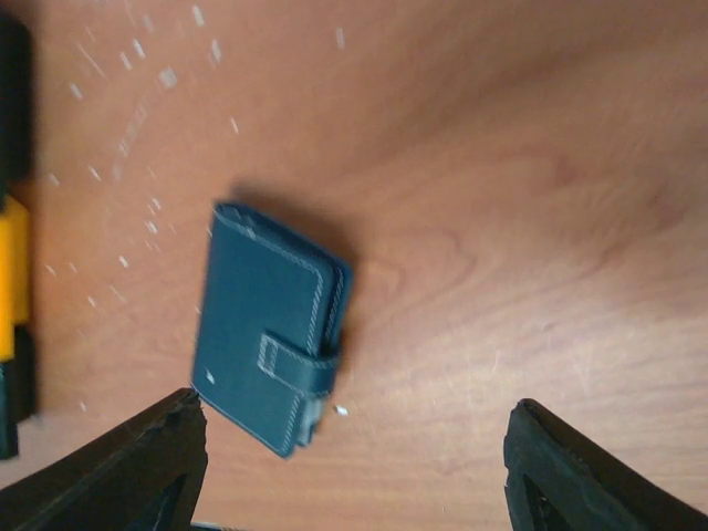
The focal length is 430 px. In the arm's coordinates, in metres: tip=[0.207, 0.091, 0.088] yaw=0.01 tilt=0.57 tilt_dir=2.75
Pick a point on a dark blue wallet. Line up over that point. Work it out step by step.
Dark blue wallet: at (277, 290)
Spot straight below the gripper: (469, 299)
Error right in the image ≈ -0.073 m
Error up in the image ≈ -0.001 m
Image right, in the arm's axes = (cos(yaw), sin(yaw)) = (cos(0.01), sin(0.01)) = (1.000, 0.010)
Image up, in the arm's axes = (-sin(yaw), cos(yaw)) = (-0.010, 1.000)
Move = error right × image right + error up × image up = -0.073 × (1.000, 0.010) + (-0.001) × (-0.010, 1.000) = (-0.073, -0.002) m
New position = tip + move = (0.207, 0.091) + (-0.073, -0.002) = (0.134, 0.089) m
Length of the move = √((-0.073)² + (-0.002)²) = 0.073 m
Lined up before the move (within 0.02 m)? 0.073 ≥ 0.02, so no
